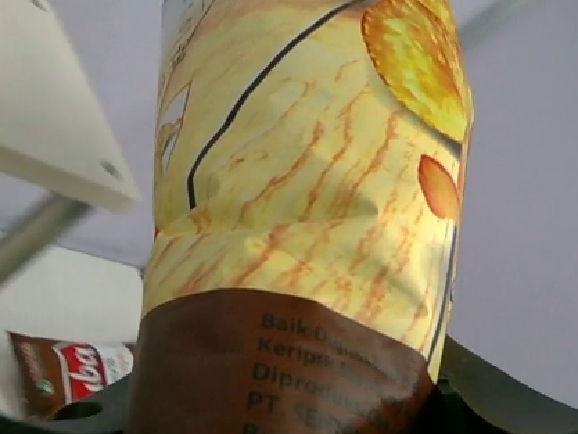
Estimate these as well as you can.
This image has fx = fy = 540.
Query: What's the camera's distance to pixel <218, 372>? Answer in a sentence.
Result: Its depth is about 7.1 cm.
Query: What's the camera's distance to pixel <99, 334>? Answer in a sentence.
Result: Its depth is about 80.7 cm.
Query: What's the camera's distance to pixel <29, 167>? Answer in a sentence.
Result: Its depth is about 27.2 cm.
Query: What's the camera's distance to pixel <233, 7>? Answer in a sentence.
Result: Its depth is about 11.1 cm.
